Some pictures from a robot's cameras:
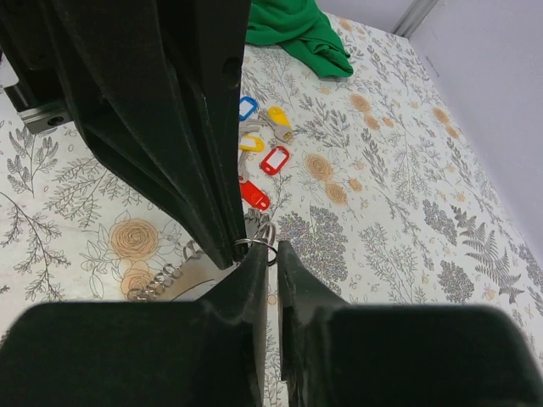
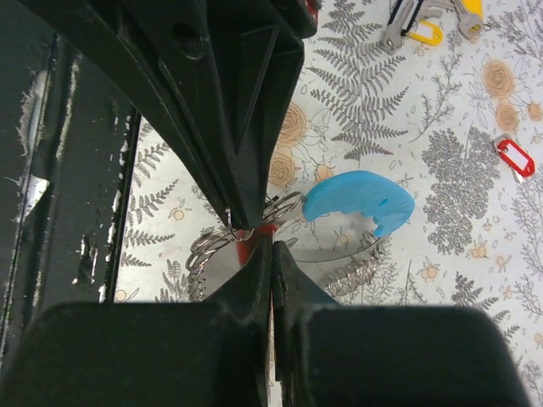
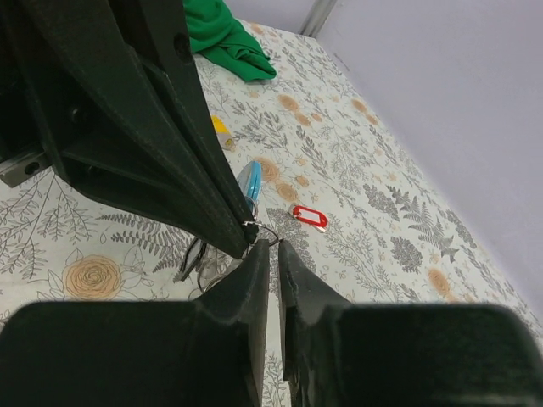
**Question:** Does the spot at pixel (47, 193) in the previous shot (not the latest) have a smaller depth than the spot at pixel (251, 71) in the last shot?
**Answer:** yes

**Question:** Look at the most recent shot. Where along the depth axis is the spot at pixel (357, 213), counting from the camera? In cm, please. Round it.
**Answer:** 46 centimeters

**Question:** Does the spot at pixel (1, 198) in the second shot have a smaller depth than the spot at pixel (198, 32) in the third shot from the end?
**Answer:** no

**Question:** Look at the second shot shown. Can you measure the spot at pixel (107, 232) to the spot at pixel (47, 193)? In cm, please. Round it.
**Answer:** 5 centimeters

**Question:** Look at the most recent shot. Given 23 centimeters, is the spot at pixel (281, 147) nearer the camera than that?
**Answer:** no

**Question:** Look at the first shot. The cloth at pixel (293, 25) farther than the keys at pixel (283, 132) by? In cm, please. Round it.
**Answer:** 7 centimeters

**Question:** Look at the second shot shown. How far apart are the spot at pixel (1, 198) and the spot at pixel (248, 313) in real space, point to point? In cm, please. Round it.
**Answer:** 24 centimeters

